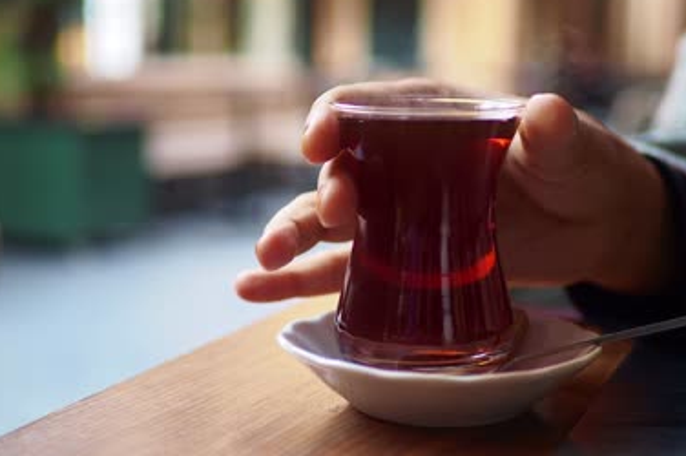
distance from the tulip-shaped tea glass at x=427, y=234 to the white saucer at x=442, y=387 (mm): 58
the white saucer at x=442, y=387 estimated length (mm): 99
